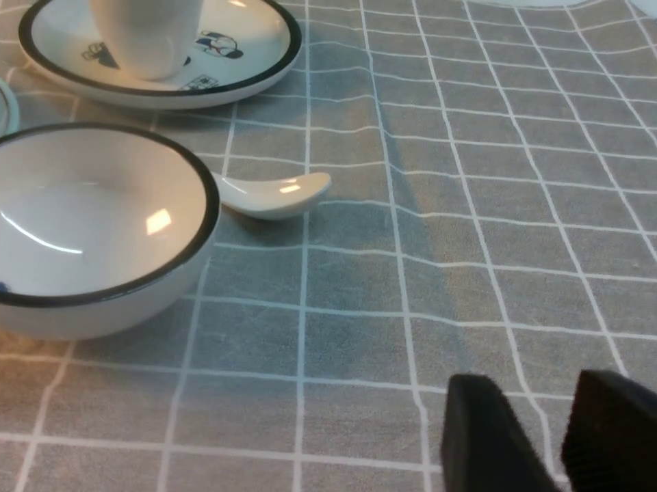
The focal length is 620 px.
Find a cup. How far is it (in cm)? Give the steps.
Pixel: (148, 28)
Edge pixels: (102, 39), (194, 39)
Apparent size = 194 - 102 = 92 px
Real size: about 5.7 cm
Depth = focal length * real size / apparent size = 620 * 5.7 / 92 = 38.4 cm
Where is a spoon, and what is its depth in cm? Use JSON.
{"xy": [270, 200], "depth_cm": 31.5}
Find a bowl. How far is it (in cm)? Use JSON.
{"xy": [66, 223], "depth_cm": 27.8}
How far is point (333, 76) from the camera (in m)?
0.45
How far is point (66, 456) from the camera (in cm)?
22.6
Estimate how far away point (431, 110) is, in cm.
42.5
